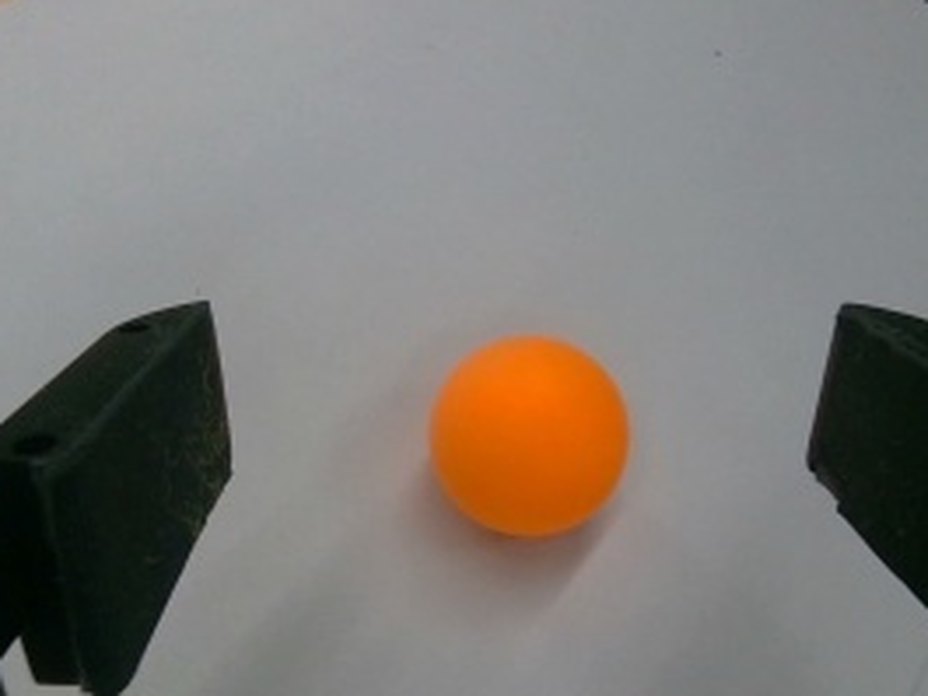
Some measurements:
the orange ball width, estimated: 3.7 cm.
distance camera to the orange ball: 13.6 cm.
